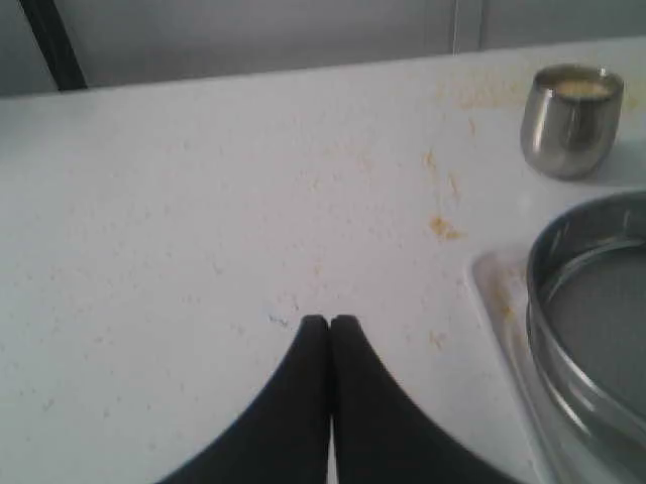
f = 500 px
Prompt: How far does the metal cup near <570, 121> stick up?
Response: I'd say 73 mm.

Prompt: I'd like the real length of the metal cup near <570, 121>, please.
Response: 98 mm.

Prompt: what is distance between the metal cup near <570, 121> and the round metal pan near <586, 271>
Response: Around 133 mm.

